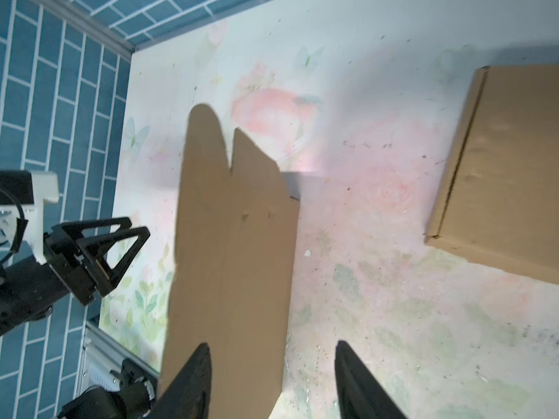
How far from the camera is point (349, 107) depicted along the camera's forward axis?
0.355m

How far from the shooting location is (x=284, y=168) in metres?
0.394

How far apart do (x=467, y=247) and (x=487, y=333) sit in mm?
105

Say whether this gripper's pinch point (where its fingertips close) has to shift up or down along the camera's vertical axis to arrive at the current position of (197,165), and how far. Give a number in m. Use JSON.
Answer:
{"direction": "up", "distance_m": 0.078}

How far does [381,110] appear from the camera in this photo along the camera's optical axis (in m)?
0.335

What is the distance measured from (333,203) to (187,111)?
38.1 cm

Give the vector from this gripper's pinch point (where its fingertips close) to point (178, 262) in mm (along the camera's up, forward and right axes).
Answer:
(27, 34, -50)

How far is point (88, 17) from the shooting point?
586mm

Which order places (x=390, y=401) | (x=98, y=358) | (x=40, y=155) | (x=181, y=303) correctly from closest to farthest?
(x=390, y=401) < (x=181, y=303) < (x=40, y=155) < (x=98, y=358)

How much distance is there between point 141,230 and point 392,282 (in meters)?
0.333

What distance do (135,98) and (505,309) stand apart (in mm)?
808

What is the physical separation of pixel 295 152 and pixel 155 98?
0.416 m

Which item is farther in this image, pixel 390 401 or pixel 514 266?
pixel 514 266

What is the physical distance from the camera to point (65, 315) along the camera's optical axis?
23.43 inches

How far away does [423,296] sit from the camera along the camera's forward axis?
0.291m

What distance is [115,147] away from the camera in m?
0.680

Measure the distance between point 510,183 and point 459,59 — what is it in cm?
16.4

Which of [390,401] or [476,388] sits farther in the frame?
[476,388]

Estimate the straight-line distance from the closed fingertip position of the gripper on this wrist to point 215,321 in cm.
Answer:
8.8

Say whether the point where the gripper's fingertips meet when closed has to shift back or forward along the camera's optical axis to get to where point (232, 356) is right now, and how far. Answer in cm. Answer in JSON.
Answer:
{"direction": "forward", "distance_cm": 10.4}

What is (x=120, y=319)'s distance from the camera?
0.568m

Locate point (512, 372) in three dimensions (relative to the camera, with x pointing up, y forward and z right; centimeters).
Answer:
(-15.8, 24.9, 24.0)

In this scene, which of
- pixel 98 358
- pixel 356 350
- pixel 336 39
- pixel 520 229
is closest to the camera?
pixel 520 229

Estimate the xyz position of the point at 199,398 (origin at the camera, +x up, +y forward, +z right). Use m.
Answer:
(-0.059, 0.075, -0.027)

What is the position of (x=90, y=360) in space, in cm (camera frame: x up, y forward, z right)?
(-39.2, 61.6, -52.5)

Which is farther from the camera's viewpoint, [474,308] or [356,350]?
[356,350]

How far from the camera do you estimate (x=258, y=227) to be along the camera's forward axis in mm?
231
